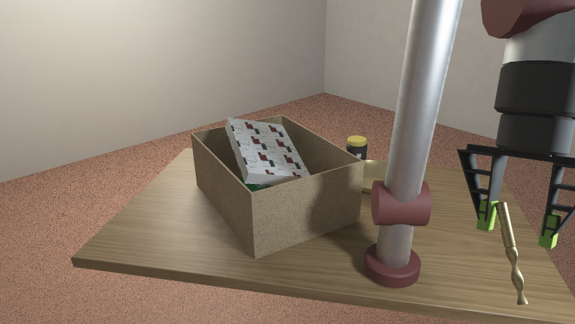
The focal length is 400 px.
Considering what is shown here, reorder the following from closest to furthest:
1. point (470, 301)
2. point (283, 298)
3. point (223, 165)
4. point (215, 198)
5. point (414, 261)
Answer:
point (470, 301) < point (414, 261) < point (223, 165) < point (215, 198) < point (283, 298)

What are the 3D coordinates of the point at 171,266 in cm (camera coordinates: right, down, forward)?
(-25.6, 23.0, 88.5)

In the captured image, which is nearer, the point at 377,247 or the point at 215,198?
the point at 377,247

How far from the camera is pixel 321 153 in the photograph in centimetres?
111.5

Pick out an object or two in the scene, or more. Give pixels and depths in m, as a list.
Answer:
- book (264, 152): 1.026 m

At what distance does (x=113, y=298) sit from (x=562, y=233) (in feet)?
8.253

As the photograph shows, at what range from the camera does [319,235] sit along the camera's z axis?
38.62 inches

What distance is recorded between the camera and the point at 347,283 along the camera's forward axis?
83.2 centimetres

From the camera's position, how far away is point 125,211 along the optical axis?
3.564ft

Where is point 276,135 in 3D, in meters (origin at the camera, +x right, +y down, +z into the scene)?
(-0.030, -0.072, 1.119)

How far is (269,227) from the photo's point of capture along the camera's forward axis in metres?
0.889

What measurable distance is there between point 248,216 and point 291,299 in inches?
46.59

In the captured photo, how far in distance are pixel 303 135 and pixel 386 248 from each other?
1.555ft

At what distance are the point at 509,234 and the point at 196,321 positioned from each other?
1701 mm

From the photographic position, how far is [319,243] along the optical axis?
3.121ft

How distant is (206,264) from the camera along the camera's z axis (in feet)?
2.918

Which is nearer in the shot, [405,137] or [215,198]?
[405,137]

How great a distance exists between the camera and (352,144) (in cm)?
125.7
